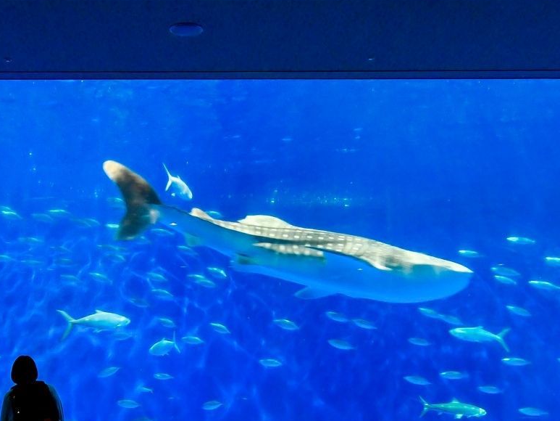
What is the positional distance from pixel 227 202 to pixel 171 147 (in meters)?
3.40

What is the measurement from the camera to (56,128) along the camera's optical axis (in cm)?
2412

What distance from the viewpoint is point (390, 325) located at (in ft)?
68.6

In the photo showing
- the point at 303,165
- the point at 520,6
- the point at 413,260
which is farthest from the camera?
the point at 303,165

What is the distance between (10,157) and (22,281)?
620cm

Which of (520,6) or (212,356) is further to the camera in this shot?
(212,356)

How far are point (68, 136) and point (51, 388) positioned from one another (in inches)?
840

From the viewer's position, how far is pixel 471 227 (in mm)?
23686

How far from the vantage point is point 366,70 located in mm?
5458

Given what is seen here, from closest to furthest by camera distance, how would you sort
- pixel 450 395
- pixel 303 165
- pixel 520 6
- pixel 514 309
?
pixel 520 6 → pixel 514 309 → pixel 450 395 → pixel 303 165

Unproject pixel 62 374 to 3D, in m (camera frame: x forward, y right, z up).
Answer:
(19.60, -5.66, -4.26)

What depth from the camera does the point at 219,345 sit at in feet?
65.7

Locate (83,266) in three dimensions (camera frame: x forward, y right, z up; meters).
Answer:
(21.05, -5.43, -1.54)

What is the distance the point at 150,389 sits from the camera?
19344mm

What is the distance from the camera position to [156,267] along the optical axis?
20185 mm

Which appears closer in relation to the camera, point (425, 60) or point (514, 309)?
point (425, 60)

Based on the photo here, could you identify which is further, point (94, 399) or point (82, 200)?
point (82, 200)

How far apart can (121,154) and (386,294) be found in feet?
51.9

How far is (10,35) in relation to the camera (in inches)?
179

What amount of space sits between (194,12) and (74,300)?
16912mm

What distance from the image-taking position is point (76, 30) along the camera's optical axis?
14.9 feet

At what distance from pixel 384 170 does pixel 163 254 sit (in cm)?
817

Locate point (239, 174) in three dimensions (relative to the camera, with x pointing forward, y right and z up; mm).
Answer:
(23466, -1263, 1049)
